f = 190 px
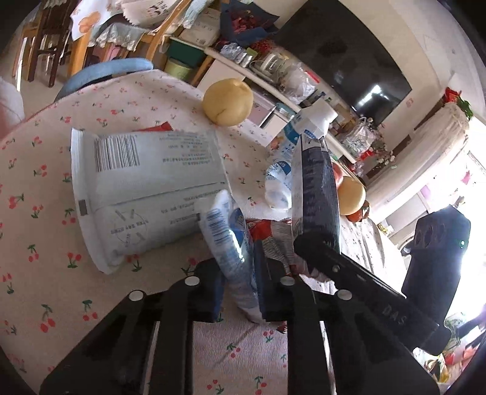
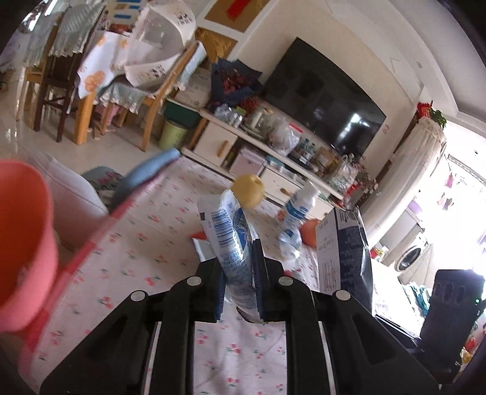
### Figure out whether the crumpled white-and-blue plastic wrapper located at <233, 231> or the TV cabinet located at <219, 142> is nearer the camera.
The crumpled white-and-blue plastic wrapper.

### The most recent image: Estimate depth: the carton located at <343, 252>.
Around 0.127 m.

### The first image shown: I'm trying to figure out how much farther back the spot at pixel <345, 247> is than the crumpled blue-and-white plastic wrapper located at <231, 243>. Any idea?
Around 0.198 m.

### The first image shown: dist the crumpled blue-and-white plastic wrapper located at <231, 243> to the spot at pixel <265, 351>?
Around 0.103 m.

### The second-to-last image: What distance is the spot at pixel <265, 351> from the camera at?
Around 0.109 m.

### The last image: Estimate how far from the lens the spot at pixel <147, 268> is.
Around 0.197 m.

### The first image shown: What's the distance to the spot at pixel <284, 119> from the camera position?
Around 1.201 m.

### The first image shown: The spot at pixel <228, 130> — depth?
Around 0.287 m.

